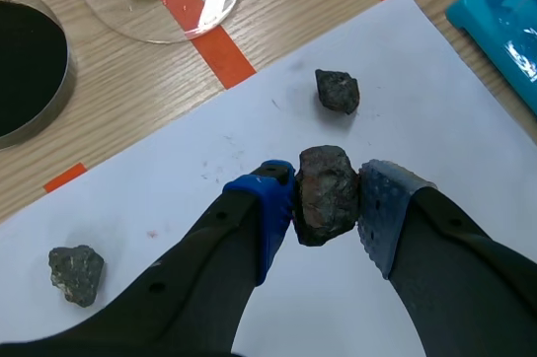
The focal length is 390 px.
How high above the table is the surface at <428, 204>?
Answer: 10.4 centimeters
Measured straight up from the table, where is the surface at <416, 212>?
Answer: 10.1 centimeters
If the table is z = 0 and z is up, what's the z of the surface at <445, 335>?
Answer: 10.2 centimeters
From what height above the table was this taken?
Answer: 19.3 centimeters
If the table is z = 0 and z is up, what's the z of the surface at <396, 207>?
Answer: 9.3 centimeters
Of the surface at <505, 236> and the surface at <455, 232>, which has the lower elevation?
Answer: The surface at <505, 236>
